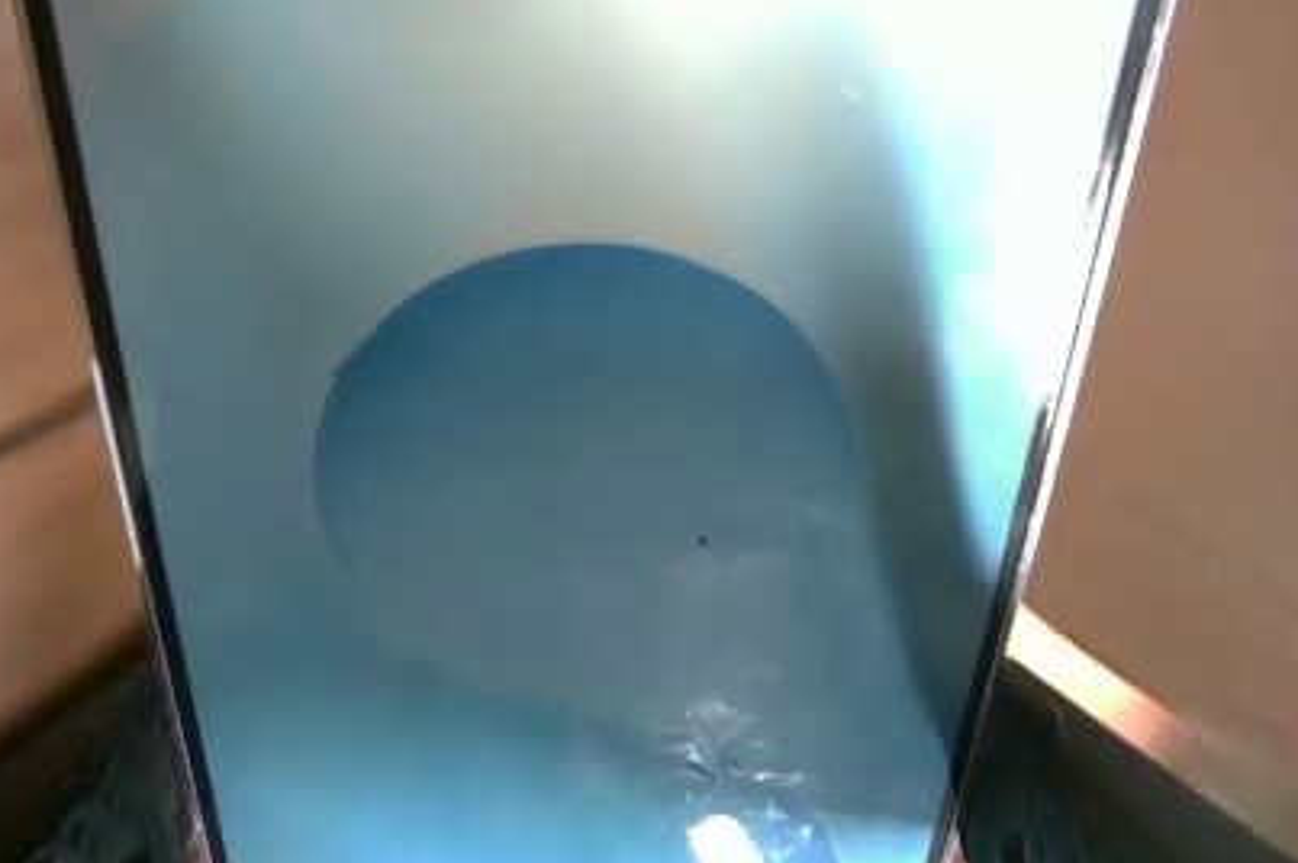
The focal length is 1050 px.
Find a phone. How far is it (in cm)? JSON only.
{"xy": [594, 117], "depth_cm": 6.6}
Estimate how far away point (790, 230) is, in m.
0.07
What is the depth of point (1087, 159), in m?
0.07
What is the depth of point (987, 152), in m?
0.07
